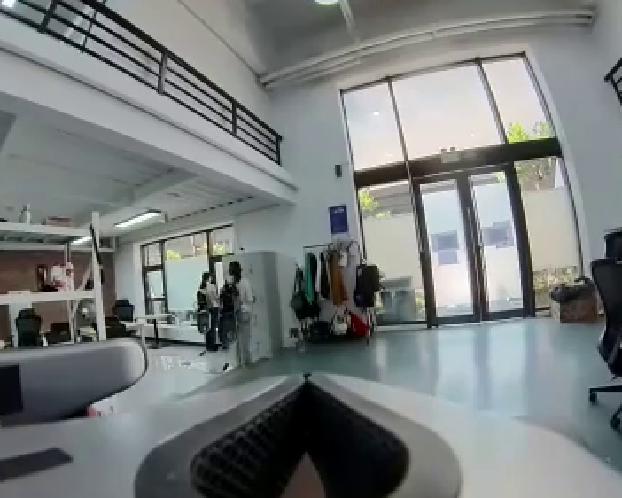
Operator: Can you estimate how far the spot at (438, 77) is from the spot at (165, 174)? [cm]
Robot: 467.0 centimetres
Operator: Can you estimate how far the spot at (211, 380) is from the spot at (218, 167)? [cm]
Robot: 261.7 centimetres
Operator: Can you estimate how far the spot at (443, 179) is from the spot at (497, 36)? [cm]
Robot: 282.8 centimetres
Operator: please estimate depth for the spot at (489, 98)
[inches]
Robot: 141.2 inches
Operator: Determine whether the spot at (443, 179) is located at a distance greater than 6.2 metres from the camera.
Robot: no
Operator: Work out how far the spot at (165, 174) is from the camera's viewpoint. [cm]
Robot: 309.9 centimetres
